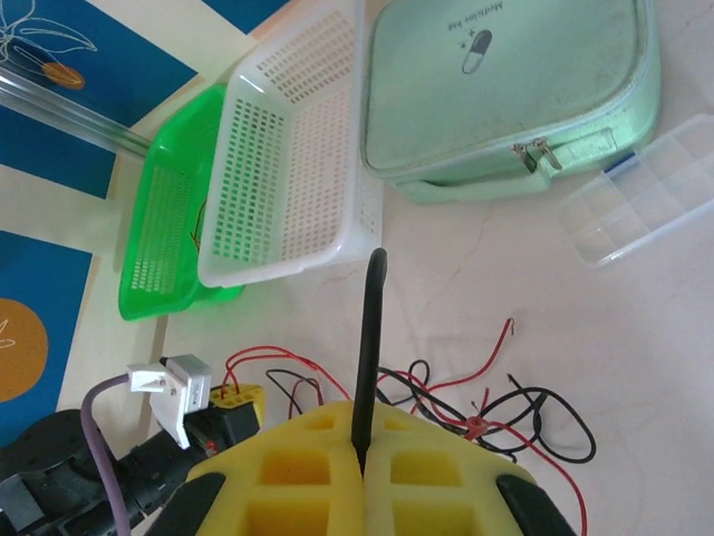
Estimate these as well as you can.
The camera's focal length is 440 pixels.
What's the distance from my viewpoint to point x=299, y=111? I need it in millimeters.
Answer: 688
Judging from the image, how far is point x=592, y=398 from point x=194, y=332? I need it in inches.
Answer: 24.0
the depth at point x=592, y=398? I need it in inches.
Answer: 13.3
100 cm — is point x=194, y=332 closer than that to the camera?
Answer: Yes
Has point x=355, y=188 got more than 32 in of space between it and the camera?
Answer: No
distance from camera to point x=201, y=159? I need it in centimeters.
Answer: 86.0
